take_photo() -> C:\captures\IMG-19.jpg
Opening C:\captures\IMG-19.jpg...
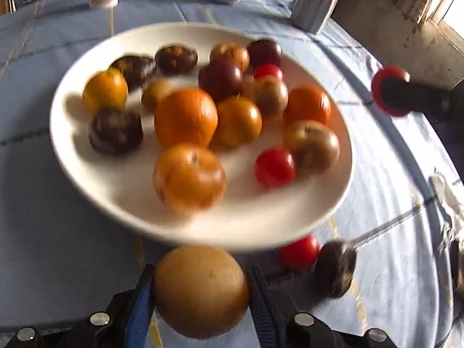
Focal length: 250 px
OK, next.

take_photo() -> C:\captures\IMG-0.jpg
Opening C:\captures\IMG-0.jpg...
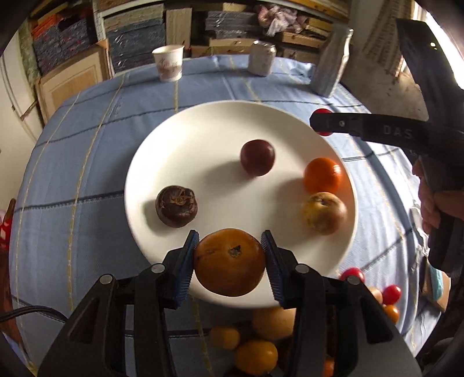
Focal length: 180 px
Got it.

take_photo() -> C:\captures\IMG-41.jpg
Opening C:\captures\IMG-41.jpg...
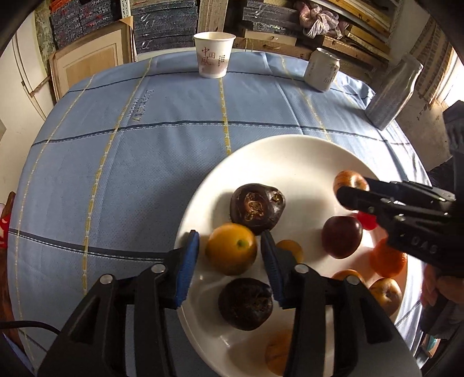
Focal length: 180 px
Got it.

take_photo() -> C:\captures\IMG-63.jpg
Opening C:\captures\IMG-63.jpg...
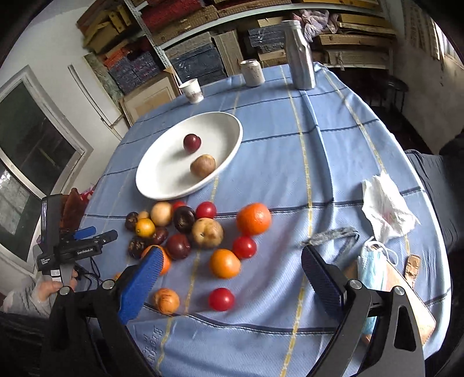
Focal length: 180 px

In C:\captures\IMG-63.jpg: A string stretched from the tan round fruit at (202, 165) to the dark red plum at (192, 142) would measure 9.6 cm.
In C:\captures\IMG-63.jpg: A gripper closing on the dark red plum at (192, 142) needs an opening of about 3.9 cm.
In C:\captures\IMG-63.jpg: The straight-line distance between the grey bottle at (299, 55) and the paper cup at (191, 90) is 37.7 cm.
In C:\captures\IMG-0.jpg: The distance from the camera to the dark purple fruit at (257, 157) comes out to 18.0 cm.
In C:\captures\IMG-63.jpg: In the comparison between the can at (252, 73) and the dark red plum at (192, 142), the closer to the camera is the dark red plum.
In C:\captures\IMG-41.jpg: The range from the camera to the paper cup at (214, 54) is 23.4 cm.
